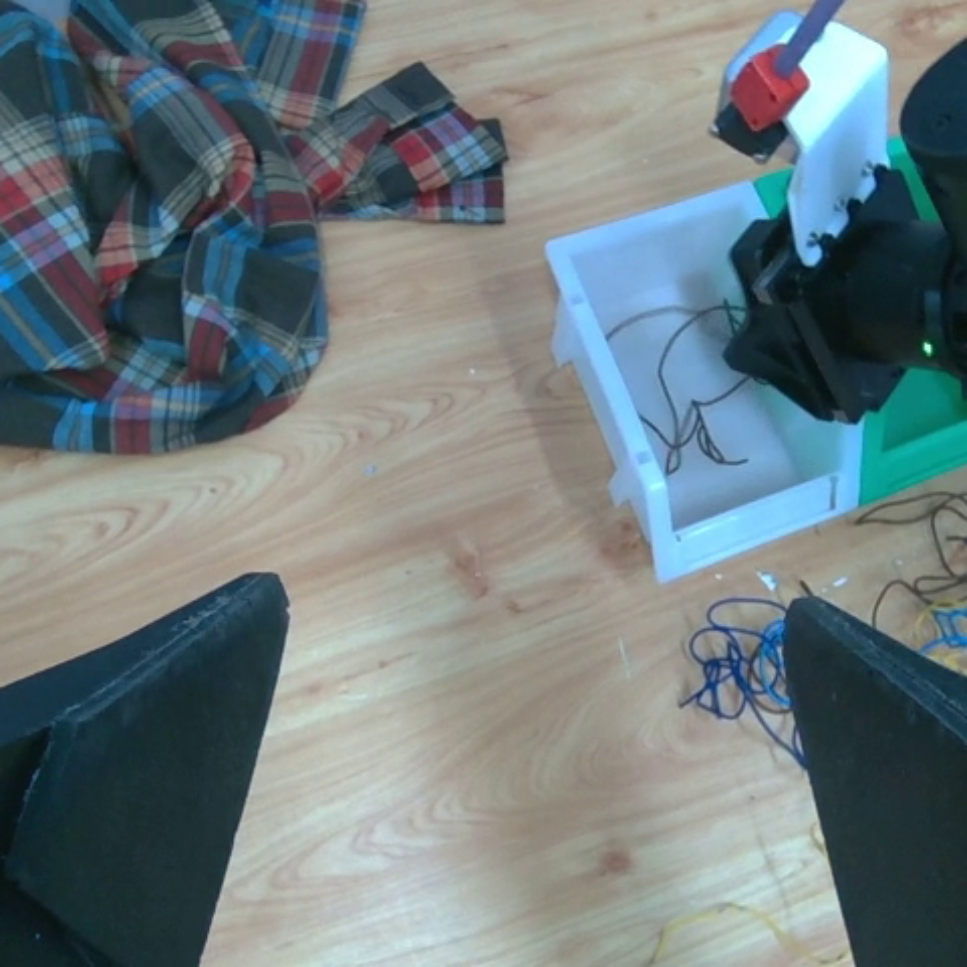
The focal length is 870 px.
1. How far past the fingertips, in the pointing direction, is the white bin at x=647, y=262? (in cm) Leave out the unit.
33.3
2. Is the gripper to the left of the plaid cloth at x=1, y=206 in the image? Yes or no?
No
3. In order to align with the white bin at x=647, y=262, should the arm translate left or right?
right
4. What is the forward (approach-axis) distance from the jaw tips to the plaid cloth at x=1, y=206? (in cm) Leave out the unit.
31.3
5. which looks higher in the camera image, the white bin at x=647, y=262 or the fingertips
The white bin at x=647, y=262
